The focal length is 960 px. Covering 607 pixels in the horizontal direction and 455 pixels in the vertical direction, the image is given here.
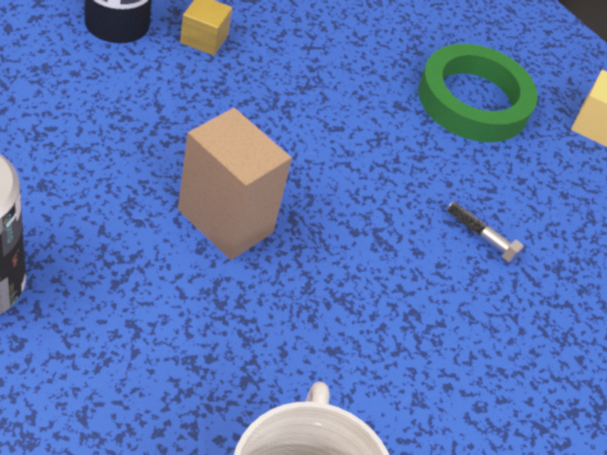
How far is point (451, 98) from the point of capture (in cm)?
87.8

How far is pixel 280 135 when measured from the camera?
0.84 meters

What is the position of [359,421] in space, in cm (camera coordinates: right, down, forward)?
(3.2, 11.0, 54.8)

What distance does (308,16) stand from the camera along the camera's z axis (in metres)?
0.95

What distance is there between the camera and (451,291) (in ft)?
2.52

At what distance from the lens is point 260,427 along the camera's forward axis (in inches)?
21.37

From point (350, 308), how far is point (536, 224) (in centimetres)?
20.1

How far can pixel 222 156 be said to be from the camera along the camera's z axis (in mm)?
692

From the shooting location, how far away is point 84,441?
2.077 feet

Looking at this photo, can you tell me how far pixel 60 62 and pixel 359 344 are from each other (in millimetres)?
370

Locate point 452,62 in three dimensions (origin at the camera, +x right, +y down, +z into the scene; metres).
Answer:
(0.142, -0.158, 0.921)

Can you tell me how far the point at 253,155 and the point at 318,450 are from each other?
22.3 centimetres

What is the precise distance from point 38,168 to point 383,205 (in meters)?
0.28

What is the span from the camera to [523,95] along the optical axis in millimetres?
900

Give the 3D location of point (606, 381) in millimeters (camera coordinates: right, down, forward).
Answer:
(234, 119, 740)

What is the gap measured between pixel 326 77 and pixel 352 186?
13.5 cm

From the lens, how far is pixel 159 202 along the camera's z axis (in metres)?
0.77
